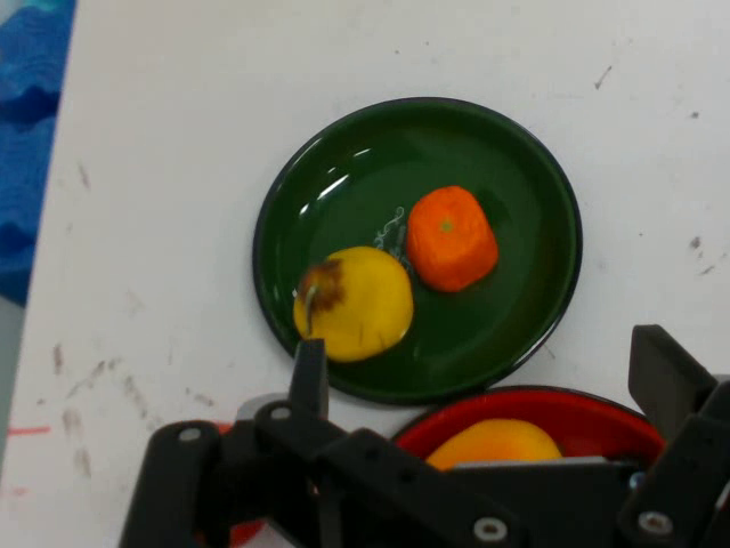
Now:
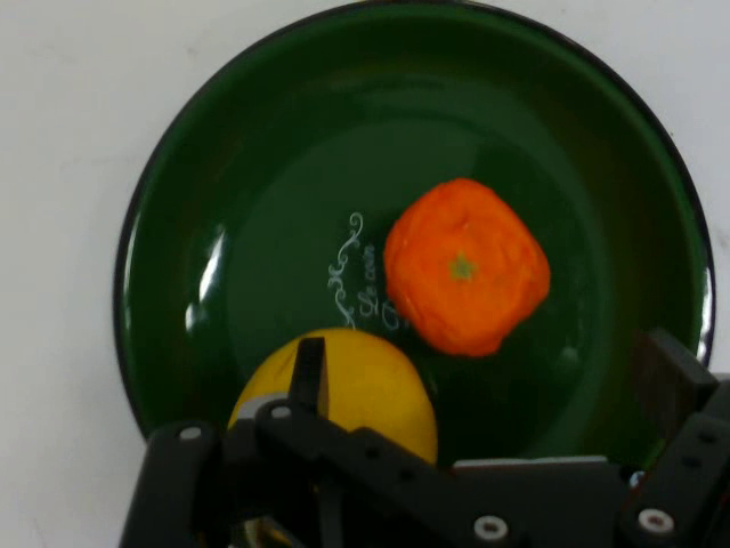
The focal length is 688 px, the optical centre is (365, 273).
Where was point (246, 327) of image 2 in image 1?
[322, 255]
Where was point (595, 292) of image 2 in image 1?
[523, 271]
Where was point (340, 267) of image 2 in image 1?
[384, 233]
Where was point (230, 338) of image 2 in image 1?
[311, 259]
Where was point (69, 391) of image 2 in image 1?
[212, 272]
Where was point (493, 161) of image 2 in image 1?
[483, 193]
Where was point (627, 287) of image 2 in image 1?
[540, 269]
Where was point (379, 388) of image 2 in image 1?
[387, 273]
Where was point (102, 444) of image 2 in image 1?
[222, 304]
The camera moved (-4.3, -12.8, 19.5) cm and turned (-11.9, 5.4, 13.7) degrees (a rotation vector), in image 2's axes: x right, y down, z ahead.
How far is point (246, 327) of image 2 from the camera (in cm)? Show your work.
Same point in image 1: (322, 255)
Lens distortion: small
With the camera's turn undone = (322, 255) rotated by (11.9, -5.4, -13.7) degrees = (234, 129)
Shift in y = 129 − 327 = -198 px
Pixels from centre = 129 − 273 = -144 px
Depth = (focal length × move down − pixels from centre × move ahead) / shift = (688 × (-12.8) − (-144) × 19.5) / (-198) = (-8806.4 − (-2808)) / (-198) = -5998.4 / (-198) = 30.3 cm
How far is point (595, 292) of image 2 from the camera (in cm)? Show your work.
Same point in image 1: (523, 271)
Lens distortion: small
With the camera's turn undone = (523, 271) rotated by (11.9, -5.4, -13.7) degrees = (438, 98)
Shift in y = 98 − 292 = -194 px
Pixels from centre = 98 − 273 = -175 px
Depth = (focal length × move down − pixels from centre × move ahead) / shift = (688 × (-12.8) − (-175) × 19.5) / (-194) = (-8806.4 − (-3412.5)) / (-194) = -5393.9 / (-194) = 27.8 cm
